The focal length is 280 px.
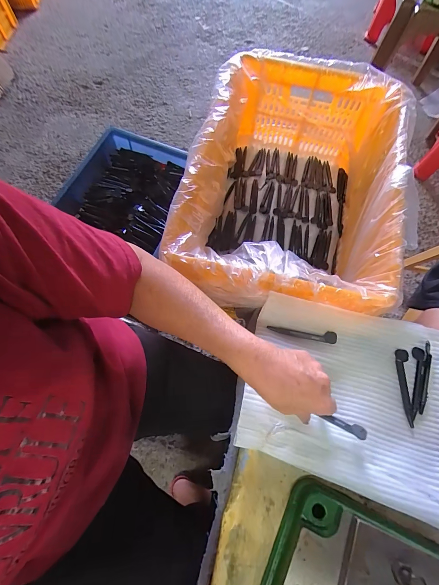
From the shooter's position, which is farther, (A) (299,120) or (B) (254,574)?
(A) (299,120)

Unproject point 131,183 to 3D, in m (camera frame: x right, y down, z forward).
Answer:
(-0.222, -0.276, 0.706)

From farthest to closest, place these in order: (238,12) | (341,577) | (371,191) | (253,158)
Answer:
(238,12) → (253,158) → (371,191) → (341,577)

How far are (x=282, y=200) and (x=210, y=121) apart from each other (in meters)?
0.256

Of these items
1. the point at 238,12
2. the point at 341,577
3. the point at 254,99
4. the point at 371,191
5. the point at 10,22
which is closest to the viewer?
the point at 341,577

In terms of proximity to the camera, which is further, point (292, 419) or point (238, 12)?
point (238, 12)

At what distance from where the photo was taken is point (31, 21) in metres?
1.231

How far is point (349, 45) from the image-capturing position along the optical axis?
1341 mm

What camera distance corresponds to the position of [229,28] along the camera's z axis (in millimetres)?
1419

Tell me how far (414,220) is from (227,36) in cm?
139.9

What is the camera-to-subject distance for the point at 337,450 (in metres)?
0.334

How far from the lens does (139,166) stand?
720 millimetres

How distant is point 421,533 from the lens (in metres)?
0.318

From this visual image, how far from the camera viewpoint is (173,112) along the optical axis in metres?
1.232

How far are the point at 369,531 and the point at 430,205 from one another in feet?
3.980

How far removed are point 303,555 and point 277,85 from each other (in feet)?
2.479

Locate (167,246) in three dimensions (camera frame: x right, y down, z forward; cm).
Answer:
(-7.6, -6.8, 41.2)

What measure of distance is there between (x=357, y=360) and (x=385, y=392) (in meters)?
0.051

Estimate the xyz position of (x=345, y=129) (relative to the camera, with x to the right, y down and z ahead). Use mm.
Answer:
(283, -367, 627)

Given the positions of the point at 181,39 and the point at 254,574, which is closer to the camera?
the point at 254,574

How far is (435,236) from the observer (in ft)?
3.502

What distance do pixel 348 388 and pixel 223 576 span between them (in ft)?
0.827

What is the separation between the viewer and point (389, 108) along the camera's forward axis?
0.520m
